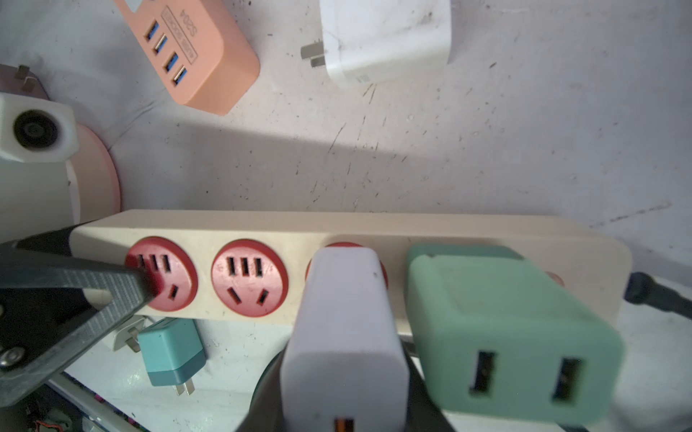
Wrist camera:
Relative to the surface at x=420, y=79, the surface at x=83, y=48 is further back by 7.6 cm.
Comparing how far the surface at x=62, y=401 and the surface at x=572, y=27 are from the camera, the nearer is the surface at x=572, y=27.
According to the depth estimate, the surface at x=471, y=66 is 12.4 cm from the camera.
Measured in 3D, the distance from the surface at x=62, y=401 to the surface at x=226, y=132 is 40.2 cm.
